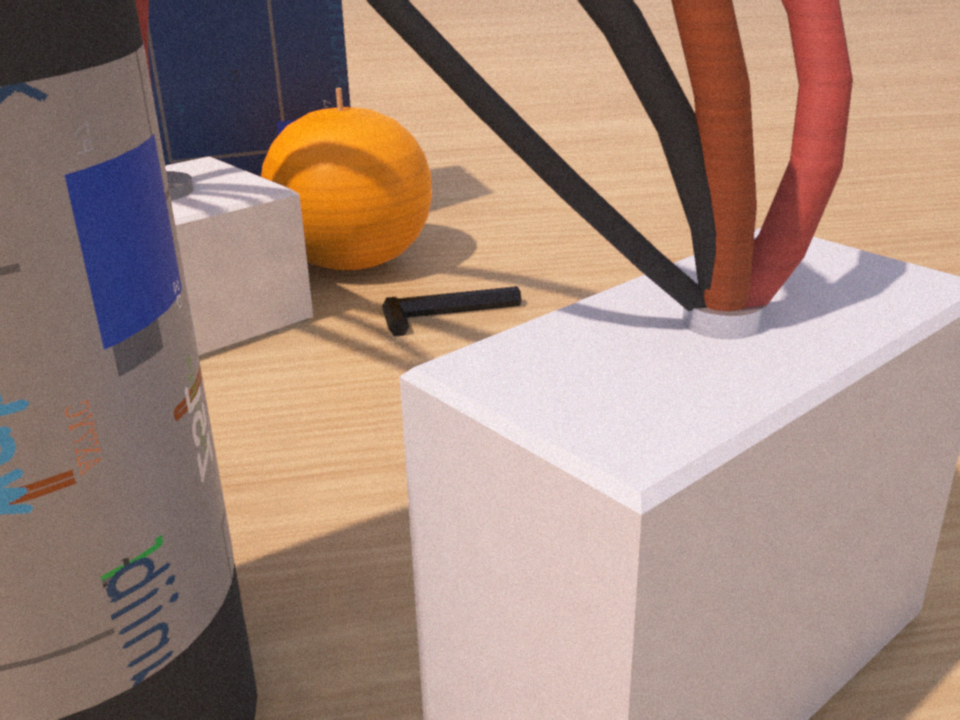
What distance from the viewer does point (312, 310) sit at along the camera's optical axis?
16.98 inches

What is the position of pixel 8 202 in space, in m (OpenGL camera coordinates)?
(-0.067, 0.023, -0.136)

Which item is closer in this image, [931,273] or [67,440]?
[67,440]

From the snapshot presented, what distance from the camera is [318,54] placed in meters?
0.477

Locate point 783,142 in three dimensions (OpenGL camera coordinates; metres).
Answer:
(0.215, 0.154, -0.673)

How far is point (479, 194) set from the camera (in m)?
0.581

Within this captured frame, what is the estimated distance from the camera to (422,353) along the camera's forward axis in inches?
15.35

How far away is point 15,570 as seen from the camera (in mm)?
157

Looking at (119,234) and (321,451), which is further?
(321,451)

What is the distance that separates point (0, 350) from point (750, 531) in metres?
0.124

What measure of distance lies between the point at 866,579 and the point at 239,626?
0.457 feet

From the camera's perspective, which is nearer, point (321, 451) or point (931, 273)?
point (931, 273)

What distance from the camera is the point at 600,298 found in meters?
0.203

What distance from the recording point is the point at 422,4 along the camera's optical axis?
1.437 meters

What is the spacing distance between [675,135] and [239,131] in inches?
14.11

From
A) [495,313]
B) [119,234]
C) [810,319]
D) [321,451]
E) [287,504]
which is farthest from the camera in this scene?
[495,313]

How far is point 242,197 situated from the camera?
38.6 cm

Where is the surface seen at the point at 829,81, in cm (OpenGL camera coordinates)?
(6.6, 5.3, -18.0)

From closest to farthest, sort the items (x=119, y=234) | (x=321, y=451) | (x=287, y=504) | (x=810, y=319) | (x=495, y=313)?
1. (x=119, y=234)
2. (x=810, y=319)
3. (x=287, y=504)
4. (x=321, y=451)
5. (x=495, y=313)

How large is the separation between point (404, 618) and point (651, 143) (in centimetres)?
50.3

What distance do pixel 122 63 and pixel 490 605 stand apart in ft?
0.371

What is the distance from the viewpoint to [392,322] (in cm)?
40.1

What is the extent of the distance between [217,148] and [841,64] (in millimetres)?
364
